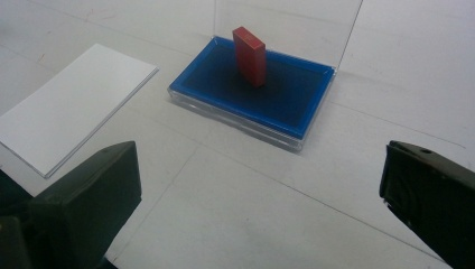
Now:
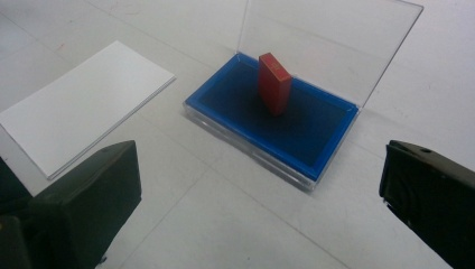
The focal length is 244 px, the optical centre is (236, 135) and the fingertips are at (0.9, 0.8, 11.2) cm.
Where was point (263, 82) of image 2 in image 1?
[240, 56]
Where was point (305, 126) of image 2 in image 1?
[286, 92]
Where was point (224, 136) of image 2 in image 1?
[211, 114]
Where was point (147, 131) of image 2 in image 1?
[137, 121]
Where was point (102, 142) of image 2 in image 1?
[94, 137]
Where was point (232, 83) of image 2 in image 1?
[212, 64]
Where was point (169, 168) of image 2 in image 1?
[162, 150]
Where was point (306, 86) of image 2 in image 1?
[282, 57]
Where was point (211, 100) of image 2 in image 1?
[194, 82]
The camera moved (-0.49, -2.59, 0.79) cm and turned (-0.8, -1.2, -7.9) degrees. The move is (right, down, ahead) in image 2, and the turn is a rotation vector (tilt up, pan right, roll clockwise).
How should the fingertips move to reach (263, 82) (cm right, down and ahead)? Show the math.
In image 1: (240, 56)
Lens distortion: small
Corrected for the turn = (240, 56) rotated by (0.8, 1.2, 7.9) degrees = (256, 54)
Disparity in y = 54 - 82 = -28 px
Pixels from centre = 54 - 135 = -81 px
Depth = (focal length · move down - pixels from centre · move ahead) / disparity = (244 · (-2.59) - (-81) · 0.79) / (-28) = (-631.96 - (-63.99)) / (-28) = -567.97 / (-28) = 20.3 cm
Right of the camera = (x - centre x) · depth / focal length = (263 - 236) · 20.3 / 244 = 2.2 cm
Down from the camera = (y - centre y) · depth / focal length = (82 - 135) · 20.3 / 244 = -4.4 cm
Offset = (right, down, depth) - fingertips = (2.2, -4.4, 20.3) - (0.9, 0.8, 11.2) = (1.3, -5.2, 9.1) cm
Between the fingers? no
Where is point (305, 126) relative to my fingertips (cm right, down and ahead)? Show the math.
In image 1: (286, 92)
Lens distortion: small
Corrected for the turn = (286, 92) rotated by (0.8, 1.2, 7.9) degrees = (297, 96)
Disparity in y = 96 - 126 = -30 px
Pixels from centre = 96 - 135 = -39 px
Depth = (focal length · move down - pixels from centre · move ahead) / disparity = (244 · (-2.59) - (-39) · 0.79) / (-30) = (-631.96 - (-30.81)) / (-30) = -601.15 / (-30) = 20.0 cm
Right of the camera = (x - centre x) · depth / focal length = (305 - 236) · 20.0 / 244 = 5.7 cm
Down from the camera = (y - centre y) · depth / focal length = (126 - 135) · 20.0 / 244 = -0.7 cm
Offset = (right, down, depth) - fingertips = (5.7, -0.7, 20.0) - (0.9, 0.8, 11.2) = (4.8, -1.5, 8.8) cm
Between the fingers? no
